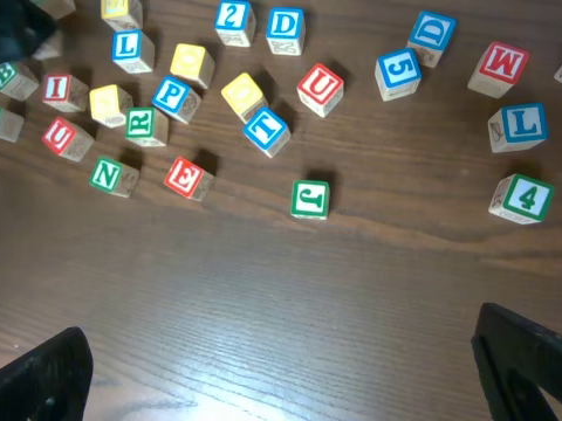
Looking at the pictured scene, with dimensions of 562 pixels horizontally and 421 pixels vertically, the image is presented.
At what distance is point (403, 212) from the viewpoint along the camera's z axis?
1.112 ft

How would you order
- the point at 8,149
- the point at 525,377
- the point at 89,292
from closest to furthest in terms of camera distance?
the point at 525,377 < the point at 89,292 < the point at 8,149

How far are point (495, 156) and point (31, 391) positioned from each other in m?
0.36

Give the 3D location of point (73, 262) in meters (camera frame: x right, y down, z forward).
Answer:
(-0.216, 0.054, 0.386)

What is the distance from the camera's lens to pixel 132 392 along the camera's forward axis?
36.0 centimetres

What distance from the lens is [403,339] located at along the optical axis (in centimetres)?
32.7

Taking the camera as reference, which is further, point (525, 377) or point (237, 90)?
point (237, 90)

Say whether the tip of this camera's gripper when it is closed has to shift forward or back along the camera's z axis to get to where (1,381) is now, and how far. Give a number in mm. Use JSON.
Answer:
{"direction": "back", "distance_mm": 31}

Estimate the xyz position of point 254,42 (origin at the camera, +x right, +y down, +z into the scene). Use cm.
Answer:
(-2.7, -16.9, 37.9)

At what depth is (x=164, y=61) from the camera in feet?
1.29

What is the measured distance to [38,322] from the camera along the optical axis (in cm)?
38.5

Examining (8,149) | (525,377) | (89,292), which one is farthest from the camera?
(8,149)

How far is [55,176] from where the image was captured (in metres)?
0.40

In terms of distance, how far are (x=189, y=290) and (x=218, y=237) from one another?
0.190ft

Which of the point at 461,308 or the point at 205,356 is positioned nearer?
the point at 461,308

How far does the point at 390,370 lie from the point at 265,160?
0.712 feet

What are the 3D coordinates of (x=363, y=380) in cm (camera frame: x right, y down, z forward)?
(7.1, 14.7, 32.9)

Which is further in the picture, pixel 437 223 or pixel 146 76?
pixel 146 76

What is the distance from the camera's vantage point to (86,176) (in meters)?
0.40

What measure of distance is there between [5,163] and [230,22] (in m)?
0.29

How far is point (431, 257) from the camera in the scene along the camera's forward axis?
331mm

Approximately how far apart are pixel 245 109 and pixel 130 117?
11.4 cm

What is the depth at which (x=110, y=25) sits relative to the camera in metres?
0.39

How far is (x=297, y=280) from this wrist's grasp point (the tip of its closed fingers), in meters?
0.26

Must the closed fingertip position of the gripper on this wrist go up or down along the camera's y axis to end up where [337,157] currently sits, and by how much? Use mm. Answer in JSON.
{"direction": "up", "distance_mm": 84}

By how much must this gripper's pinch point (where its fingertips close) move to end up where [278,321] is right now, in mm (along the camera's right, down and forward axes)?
(0, 66, 251)

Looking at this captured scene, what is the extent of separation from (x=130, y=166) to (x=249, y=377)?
0.23m
